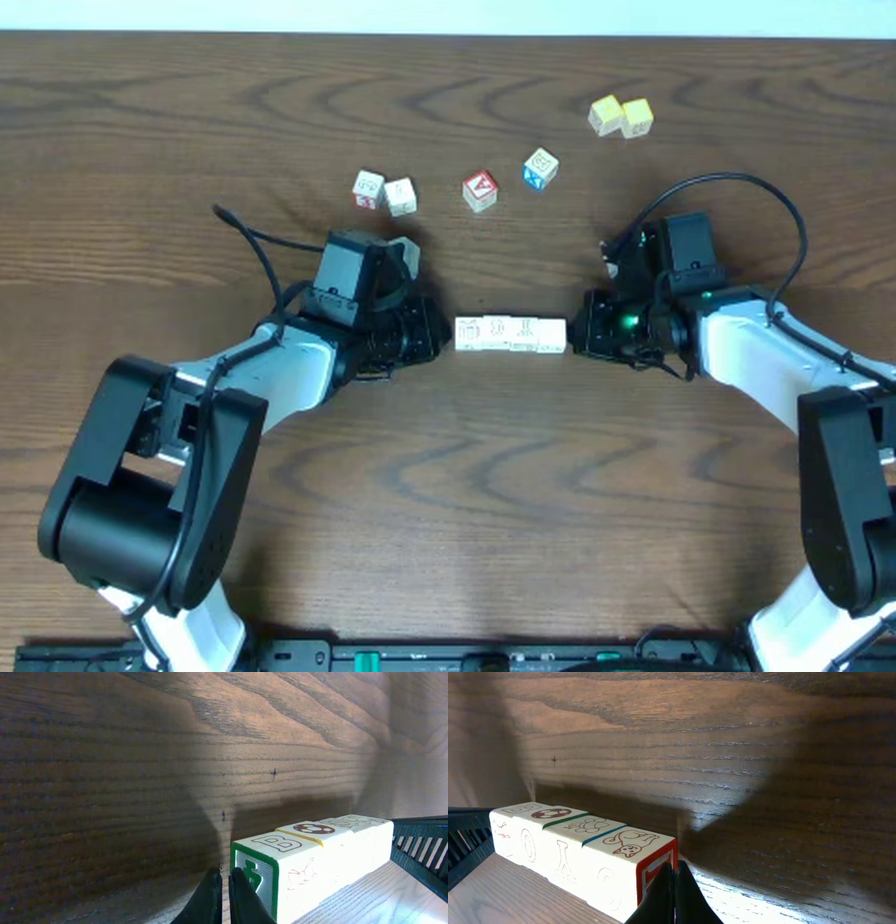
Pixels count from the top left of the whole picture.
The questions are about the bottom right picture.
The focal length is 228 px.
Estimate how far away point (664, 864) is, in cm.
8.8
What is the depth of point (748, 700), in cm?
7.8
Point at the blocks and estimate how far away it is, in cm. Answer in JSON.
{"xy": [568, 846], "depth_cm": 10.1}
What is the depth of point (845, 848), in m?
0.07
